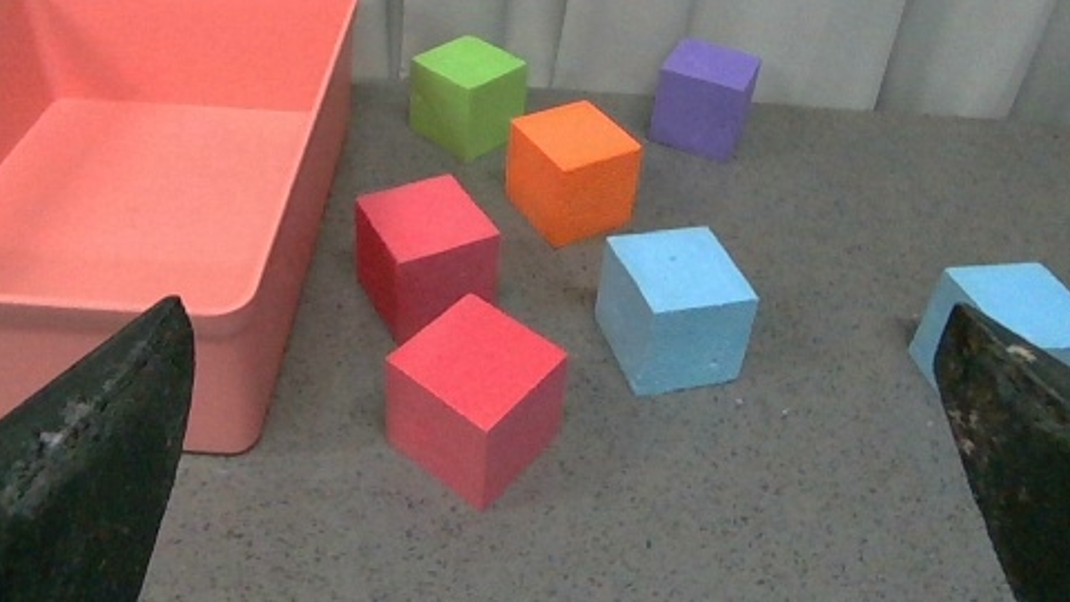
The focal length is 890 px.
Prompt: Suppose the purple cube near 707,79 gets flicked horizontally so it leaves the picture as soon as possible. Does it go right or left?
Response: Right

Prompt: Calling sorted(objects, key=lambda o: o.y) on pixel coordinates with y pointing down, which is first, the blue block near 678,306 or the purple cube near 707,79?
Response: The purple cube

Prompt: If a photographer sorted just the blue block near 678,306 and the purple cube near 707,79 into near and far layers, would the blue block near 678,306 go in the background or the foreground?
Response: The foreground

